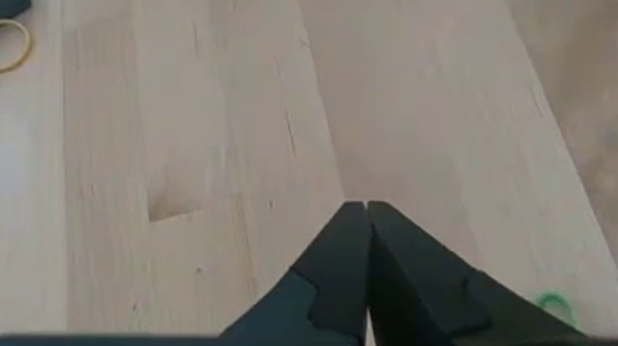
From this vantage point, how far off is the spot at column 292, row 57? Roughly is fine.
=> about 27 cm
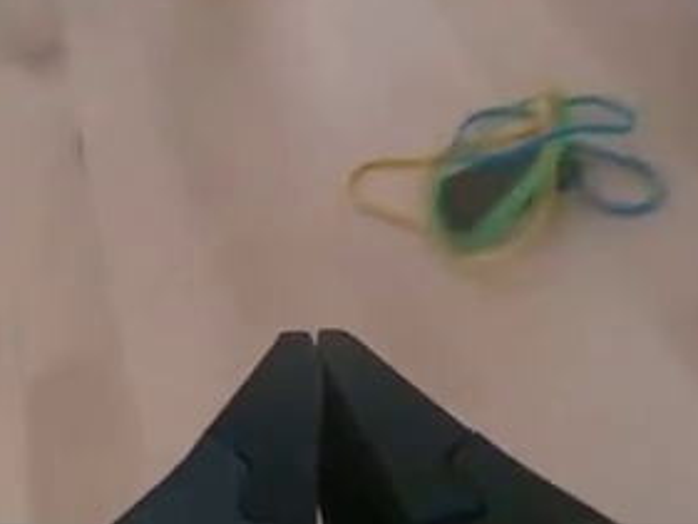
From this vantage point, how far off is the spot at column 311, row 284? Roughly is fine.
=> about 33 cm
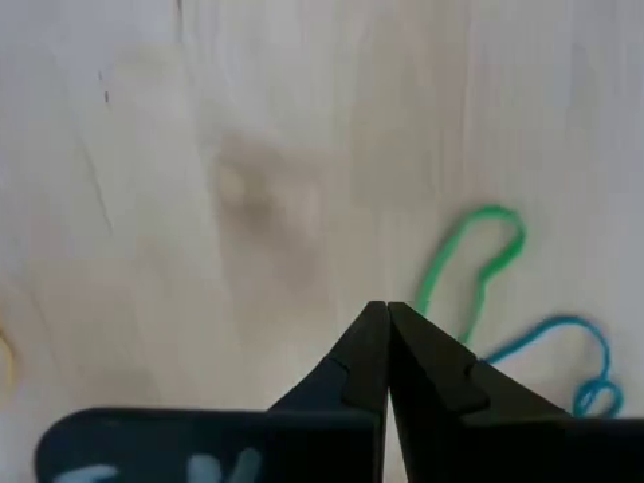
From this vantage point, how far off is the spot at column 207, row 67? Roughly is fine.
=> about 16 cm
